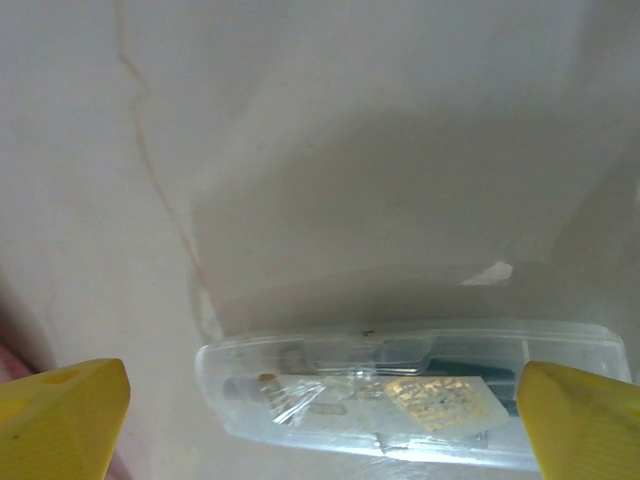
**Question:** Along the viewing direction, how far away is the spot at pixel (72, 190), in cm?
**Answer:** About 14.2 centimeters.

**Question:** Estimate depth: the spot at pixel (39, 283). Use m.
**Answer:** About 0.175 meters.

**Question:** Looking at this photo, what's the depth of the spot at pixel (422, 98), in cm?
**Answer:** About 9.1 centimeters.

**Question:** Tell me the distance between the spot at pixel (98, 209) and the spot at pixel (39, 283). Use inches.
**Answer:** About 2.5 inches.

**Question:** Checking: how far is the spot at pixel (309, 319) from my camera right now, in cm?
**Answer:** About 13.1 centimeters.

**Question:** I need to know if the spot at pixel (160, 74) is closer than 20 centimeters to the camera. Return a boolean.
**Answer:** True

